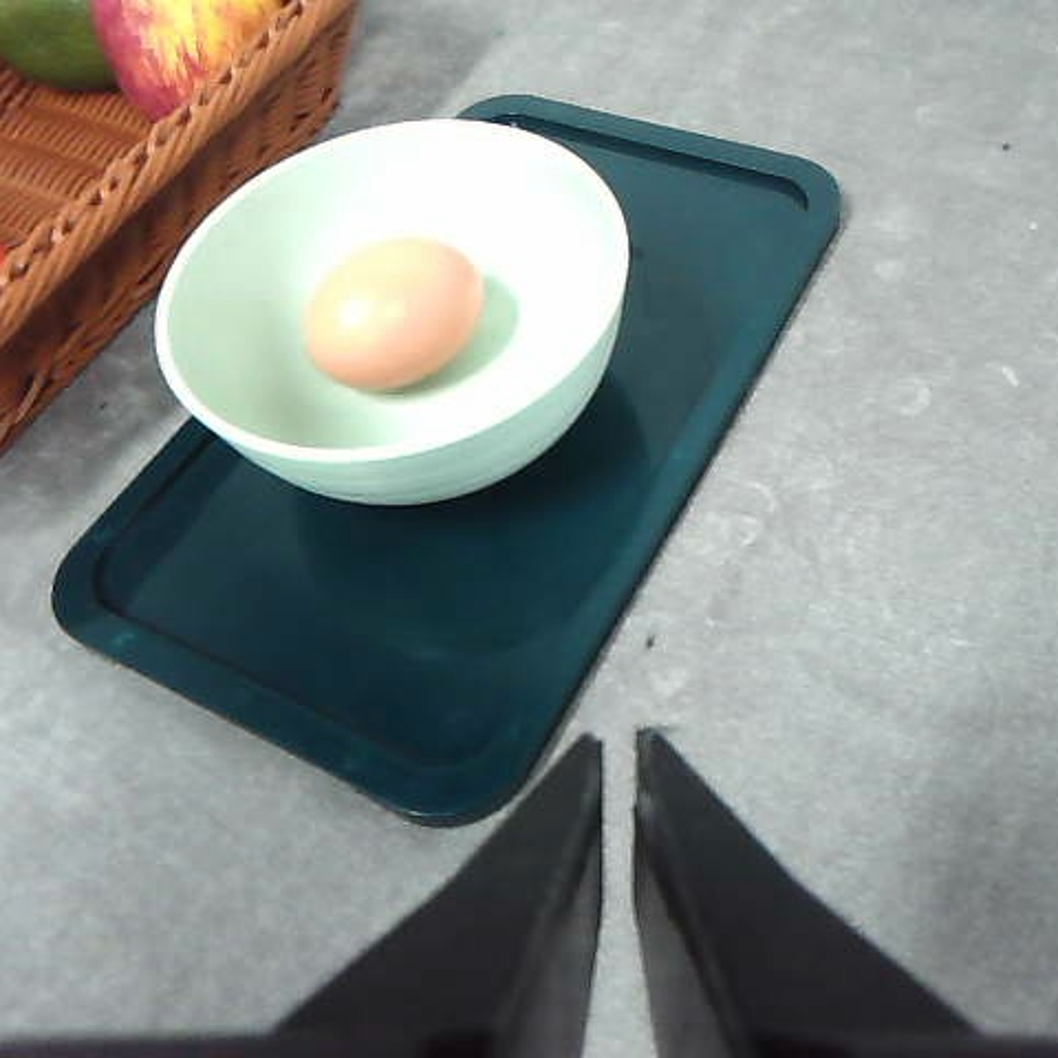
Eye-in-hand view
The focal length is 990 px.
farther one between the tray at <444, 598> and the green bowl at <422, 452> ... the tray
